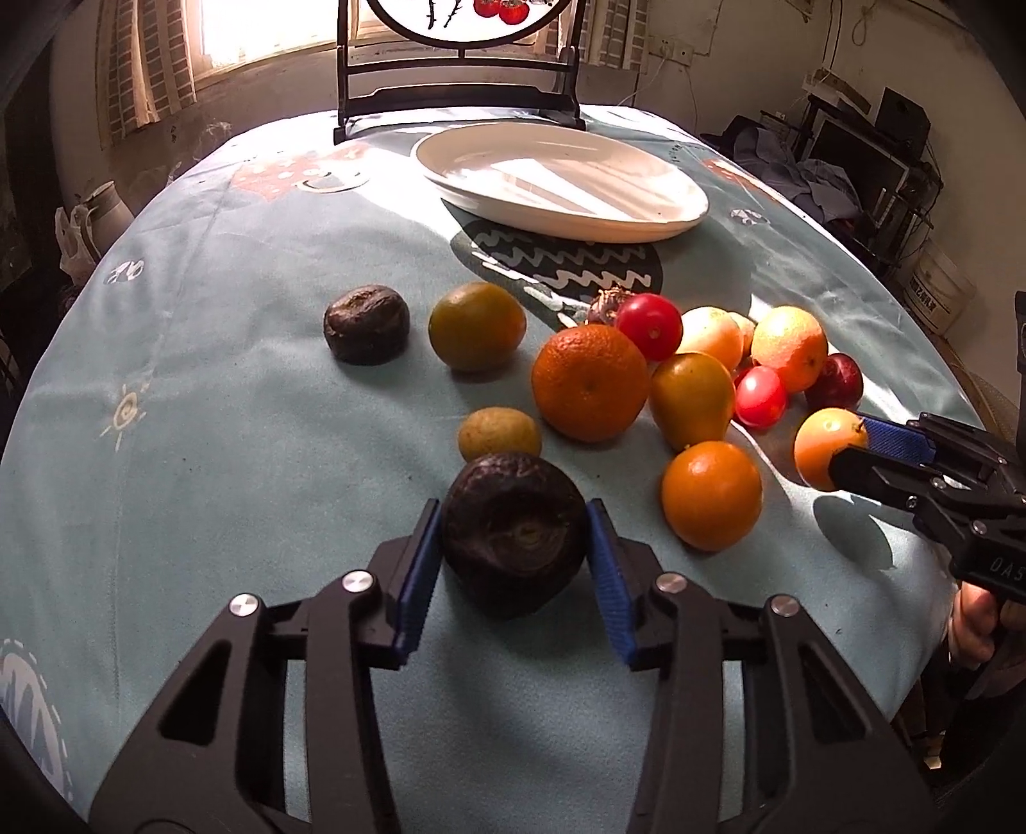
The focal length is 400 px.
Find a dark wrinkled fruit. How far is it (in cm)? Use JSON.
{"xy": [514, 516], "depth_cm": 10.5}
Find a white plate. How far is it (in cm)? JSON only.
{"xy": [539, 178], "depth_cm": 31.6}
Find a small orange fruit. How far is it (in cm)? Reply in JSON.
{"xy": [832, 430], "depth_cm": 12.2}
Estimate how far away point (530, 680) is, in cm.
9.9
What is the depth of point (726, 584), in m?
0.12
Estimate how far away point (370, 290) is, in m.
0.18
